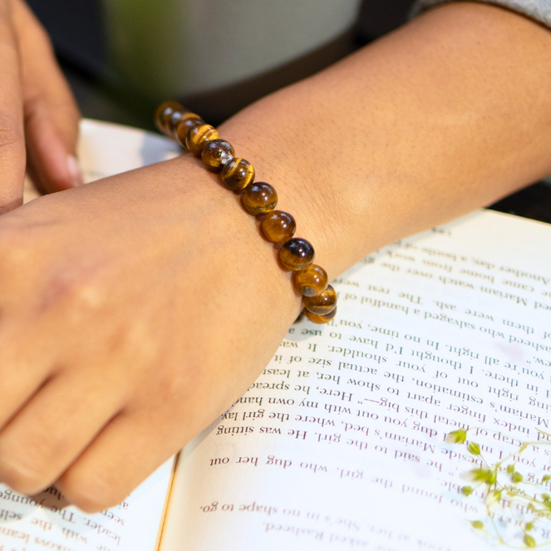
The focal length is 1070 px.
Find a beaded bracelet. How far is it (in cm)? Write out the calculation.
Pixel: (254, 206)
Opposite edges: (172, 102), (336, 312)
Apparent size = √((336 − 172)² + (312 − 102)²) = 266 px
Actual size ≈ 6.3 cm
Depth = focal length × actual size ÷ apparent size = 1070 × 6.3 ÷ 266 = 25.3 cm
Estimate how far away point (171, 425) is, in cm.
23.9
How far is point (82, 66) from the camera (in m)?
0.34
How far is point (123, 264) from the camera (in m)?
0.24
